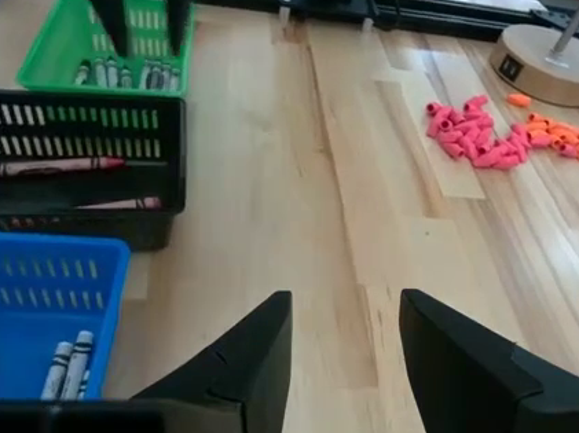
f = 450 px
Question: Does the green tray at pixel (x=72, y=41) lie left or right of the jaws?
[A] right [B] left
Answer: B

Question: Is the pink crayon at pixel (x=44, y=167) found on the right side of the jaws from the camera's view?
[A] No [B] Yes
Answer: A

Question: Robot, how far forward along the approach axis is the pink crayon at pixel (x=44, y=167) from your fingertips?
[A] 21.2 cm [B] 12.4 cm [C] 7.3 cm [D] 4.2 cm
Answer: A

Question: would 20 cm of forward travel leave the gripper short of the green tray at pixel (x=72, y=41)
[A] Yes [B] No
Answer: A

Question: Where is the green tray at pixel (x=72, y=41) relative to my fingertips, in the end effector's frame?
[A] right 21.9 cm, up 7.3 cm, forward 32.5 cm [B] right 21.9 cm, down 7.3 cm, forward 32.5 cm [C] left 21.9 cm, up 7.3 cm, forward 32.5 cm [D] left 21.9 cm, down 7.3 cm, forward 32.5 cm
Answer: C

